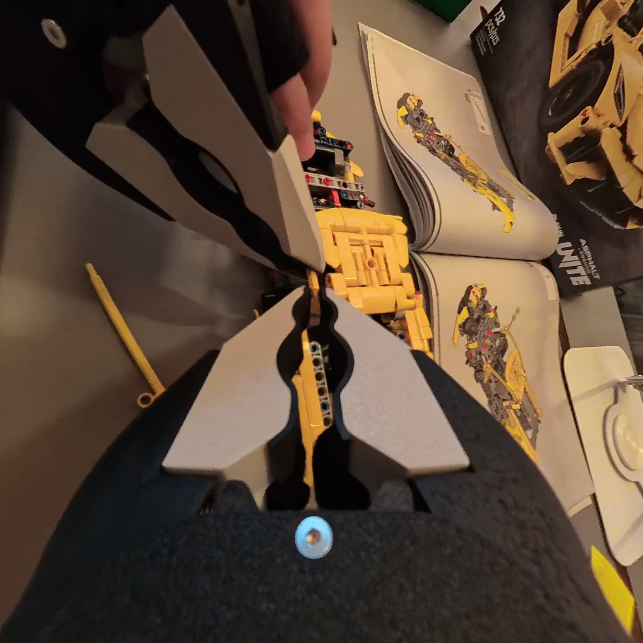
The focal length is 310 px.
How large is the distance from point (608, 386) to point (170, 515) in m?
0.51

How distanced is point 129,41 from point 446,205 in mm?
237

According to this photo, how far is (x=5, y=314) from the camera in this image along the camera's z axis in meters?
0.15

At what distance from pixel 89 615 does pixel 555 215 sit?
0.49 metres

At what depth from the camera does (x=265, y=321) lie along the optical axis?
108 millimetres

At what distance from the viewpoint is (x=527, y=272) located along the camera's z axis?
1.089 feet

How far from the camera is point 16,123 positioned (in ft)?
0.56

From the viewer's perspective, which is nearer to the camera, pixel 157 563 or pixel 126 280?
pixel 157 563

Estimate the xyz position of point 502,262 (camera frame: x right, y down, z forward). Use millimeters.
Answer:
(188, -62, 323)

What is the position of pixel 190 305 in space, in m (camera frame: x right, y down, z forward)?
(-0.080, -0.010, 0.190)

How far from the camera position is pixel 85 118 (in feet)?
0.34

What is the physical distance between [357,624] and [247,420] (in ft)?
0.14

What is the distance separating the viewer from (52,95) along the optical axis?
99 mm

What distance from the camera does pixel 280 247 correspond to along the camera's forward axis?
0.14 metres

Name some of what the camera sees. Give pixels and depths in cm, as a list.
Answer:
- open instruction booklet (466,200): 28.0 cm
- half-built yellow lego car (365,265): 17.4 cm

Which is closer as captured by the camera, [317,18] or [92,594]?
[92,594]

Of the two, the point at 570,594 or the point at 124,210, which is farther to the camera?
the point at 124,210

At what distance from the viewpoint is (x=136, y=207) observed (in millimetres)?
189
